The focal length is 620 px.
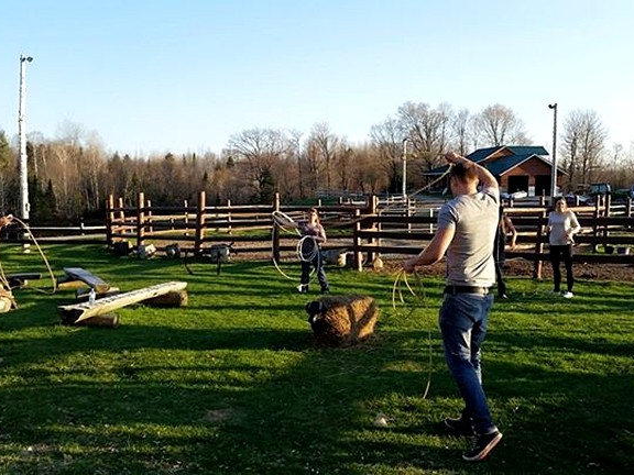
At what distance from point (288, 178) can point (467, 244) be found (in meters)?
68.9

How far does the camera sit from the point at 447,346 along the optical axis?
3.95 metres

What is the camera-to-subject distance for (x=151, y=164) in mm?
69326

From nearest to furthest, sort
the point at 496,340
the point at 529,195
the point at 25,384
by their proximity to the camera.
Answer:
the point at 25,384, the point at 496,340, the point at 529,195

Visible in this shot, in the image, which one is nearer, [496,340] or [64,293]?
[496,340]

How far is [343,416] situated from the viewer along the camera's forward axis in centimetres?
473

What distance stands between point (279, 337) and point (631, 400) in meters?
3.88

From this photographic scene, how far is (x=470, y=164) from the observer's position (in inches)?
164

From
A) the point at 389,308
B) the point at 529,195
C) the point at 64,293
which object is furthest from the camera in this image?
the point at 529,195

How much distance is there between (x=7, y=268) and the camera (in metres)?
15.8

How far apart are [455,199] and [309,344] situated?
3426 mm

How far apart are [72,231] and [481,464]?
21862mm

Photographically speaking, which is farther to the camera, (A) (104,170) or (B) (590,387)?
(A) (104,170)

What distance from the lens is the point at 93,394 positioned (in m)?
5.42

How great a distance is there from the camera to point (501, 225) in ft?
33.6

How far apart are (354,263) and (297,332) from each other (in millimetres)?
6552

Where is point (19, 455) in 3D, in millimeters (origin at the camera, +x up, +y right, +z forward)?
(-1433, -1947, 4170)

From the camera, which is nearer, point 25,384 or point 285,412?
point 285,412

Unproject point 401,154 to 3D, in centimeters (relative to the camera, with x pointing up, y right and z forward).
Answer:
(995, 1009, 7313)

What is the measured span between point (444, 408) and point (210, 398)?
194 cm

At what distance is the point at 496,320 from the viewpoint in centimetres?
800

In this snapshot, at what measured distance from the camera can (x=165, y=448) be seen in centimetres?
421

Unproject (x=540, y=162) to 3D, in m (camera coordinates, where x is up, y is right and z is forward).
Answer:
(7.09, 21.03, 56.57)
